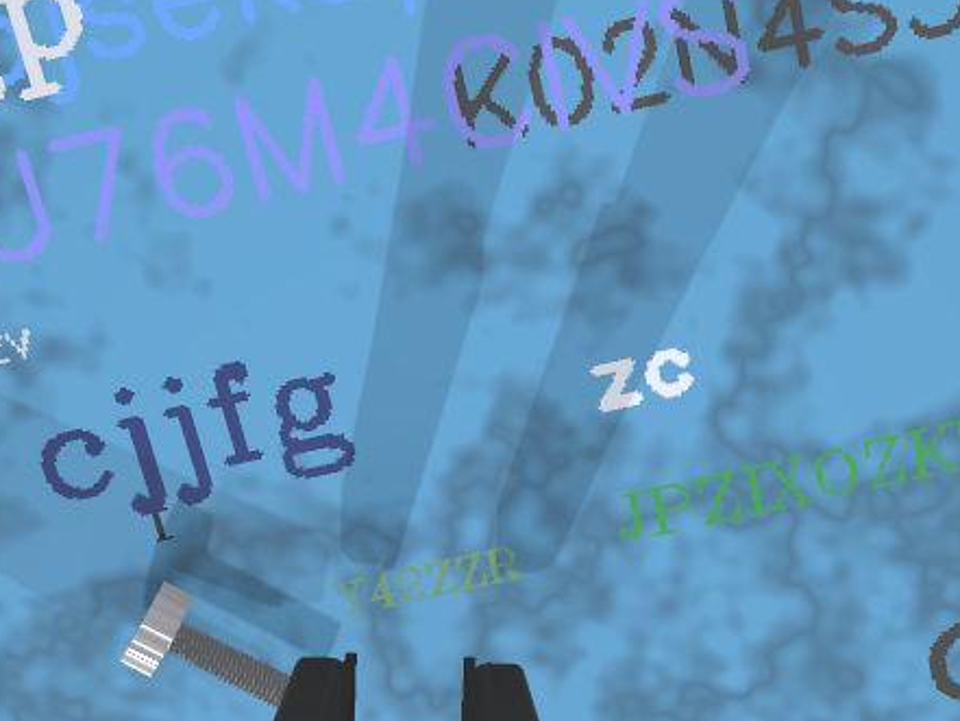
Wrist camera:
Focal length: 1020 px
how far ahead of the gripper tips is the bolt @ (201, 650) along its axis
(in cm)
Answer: around 0.7 centimetres
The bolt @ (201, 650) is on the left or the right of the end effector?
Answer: left
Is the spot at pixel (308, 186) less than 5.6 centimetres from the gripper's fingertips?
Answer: nope
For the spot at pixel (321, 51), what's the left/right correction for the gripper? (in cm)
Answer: 1.2 centimetres to the left
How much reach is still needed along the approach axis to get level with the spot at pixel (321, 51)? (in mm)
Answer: around 10 millimetres
